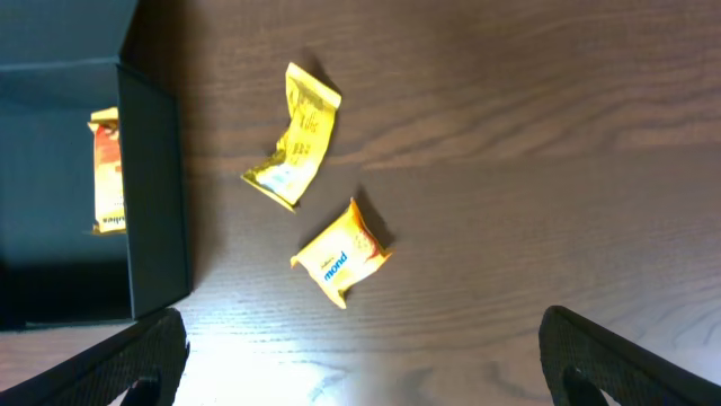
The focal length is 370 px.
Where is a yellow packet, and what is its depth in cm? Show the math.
Location: (282, 176)
Edge pixels: (270, 196), (319, 81)
Apparent size = sqrt((319 - 270)^2 + (196 - 81)^2) = 125 px
Real size: about 10.6 cm
Depth = focal length * real size / apparent size = 370 * 10.6 / 125 = 31.4 cm
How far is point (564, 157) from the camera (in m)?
0.326
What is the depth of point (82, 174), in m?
0.327
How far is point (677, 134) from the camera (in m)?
0.326
